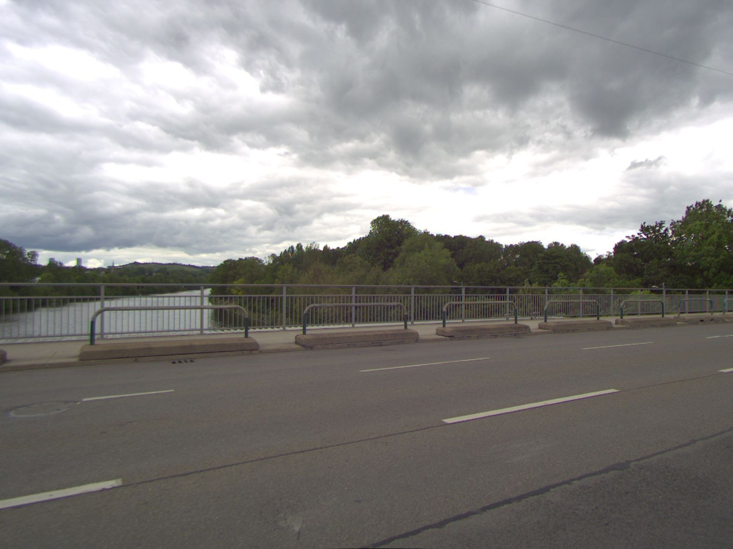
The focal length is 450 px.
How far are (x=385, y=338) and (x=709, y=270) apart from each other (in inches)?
2771

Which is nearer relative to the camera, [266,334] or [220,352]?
[220,352]

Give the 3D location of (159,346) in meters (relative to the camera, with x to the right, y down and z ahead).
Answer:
(-4.10, 1.37, 9.11)

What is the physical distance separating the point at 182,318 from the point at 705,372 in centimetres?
1146

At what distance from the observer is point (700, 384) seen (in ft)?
20.1

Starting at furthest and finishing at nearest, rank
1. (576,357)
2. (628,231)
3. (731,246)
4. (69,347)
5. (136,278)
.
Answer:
(628,231), (731,246), (136,278), (69,347), (576,357)

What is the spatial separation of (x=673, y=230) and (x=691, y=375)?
233 ft

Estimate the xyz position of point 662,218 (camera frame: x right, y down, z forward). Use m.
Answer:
(44.06, -7.97, 65.58)

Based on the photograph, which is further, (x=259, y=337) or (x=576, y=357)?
(x=259, y=337)

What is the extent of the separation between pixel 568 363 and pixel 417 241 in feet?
230

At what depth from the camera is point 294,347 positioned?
33.1 feet

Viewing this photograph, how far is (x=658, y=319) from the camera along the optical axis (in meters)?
17.7

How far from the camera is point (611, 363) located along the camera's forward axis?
7.75 metres

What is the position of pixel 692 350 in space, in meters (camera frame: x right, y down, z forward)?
(6.86, 1.53, 9.20)

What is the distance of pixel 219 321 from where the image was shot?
40.9ft

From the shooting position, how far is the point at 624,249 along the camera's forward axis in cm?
6413

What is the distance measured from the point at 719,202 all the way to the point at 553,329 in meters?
64.3

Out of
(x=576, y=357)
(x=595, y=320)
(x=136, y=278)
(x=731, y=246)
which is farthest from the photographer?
(x=731, y=246)

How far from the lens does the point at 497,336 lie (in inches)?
483

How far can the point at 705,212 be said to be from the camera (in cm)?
5984

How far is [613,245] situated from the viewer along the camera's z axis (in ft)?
220

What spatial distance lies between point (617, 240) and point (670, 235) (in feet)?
24.7

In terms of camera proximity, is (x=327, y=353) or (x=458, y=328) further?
(x=458, y=328)
